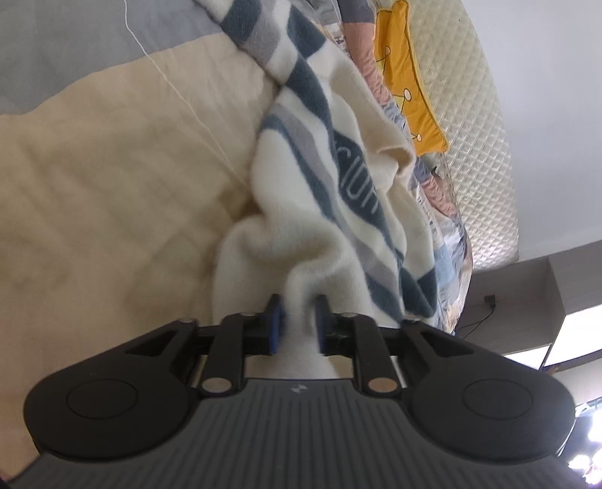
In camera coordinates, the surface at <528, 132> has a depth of 106 centimetres.
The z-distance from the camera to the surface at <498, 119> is 100 centimetres.
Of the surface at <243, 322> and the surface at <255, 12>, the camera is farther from the surface at <255, 12>.
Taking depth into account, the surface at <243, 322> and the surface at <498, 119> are 142 centimetres apart.
